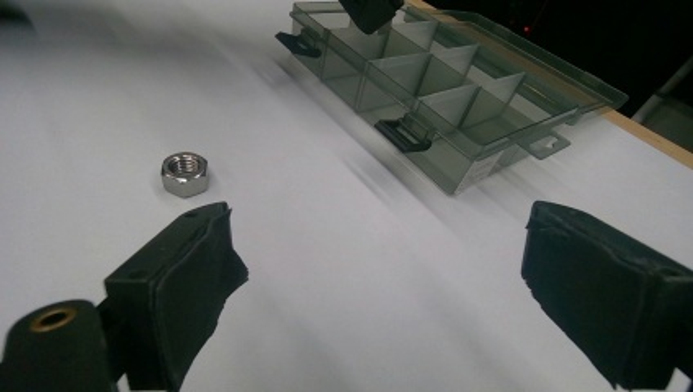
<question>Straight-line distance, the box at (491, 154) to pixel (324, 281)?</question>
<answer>about 0.118 m</answer>
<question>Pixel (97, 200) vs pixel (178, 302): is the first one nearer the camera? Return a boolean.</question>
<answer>false</answer>
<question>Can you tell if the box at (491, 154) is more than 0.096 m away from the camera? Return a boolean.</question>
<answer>true</answer>
